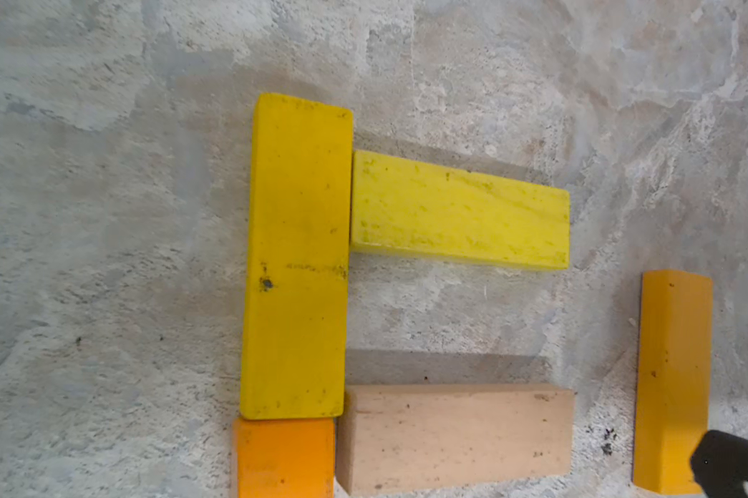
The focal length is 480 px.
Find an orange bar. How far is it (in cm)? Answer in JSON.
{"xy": [283, 452], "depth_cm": 13.7}
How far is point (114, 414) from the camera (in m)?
0.132
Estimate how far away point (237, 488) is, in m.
0.133
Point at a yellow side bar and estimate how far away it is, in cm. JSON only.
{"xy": [675, 297], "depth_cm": 20.2}
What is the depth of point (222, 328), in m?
0.145
